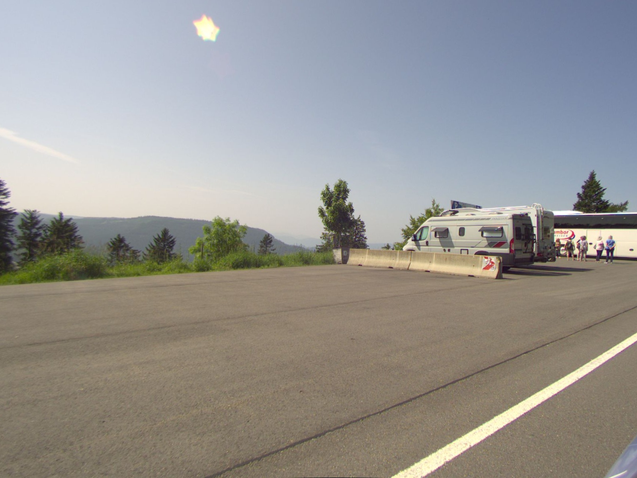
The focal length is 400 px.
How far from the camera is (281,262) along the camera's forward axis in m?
19.7

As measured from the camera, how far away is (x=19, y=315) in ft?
23.8

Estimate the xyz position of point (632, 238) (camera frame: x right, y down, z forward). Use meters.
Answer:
(22.55, 0.00, 27.35)

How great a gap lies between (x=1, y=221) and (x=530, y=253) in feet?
269

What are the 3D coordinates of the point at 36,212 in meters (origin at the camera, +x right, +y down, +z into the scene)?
(-51.36, -4.62, 74.70)

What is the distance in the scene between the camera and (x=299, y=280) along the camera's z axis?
1256 centimetres

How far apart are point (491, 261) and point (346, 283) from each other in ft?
20.2

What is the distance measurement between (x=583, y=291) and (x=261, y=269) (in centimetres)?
1187

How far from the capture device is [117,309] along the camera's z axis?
7837 mm

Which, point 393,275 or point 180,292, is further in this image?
point 393,275

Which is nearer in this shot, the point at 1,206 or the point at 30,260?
the point at 30,260

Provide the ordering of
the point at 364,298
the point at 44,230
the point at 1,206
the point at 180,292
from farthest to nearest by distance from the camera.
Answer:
the point at 44,230 → the point at 1,206 → the point at 180,292 → the point at 364,298

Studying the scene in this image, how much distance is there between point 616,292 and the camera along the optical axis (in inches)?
413

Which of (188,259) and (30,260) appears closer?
(30,260)

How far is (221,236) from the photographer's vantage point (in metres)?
24.9

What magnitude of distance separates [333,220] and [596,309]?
1628cm

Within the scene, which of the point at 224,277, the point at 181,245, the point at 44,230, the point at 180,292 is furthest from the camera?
the point at 44,230

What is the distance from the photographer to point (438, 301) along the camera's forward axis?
29.3 feet

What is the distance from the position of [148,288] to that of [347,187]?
47.8ft

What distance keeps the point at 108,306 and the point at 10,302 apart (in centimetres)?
231

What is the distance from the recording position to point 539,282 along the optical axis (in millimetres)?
13027

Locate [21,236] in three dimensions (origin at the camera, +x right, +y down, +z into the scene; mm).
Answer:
(-53587, -446, 74028)

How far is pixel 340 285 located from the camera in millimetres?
11586
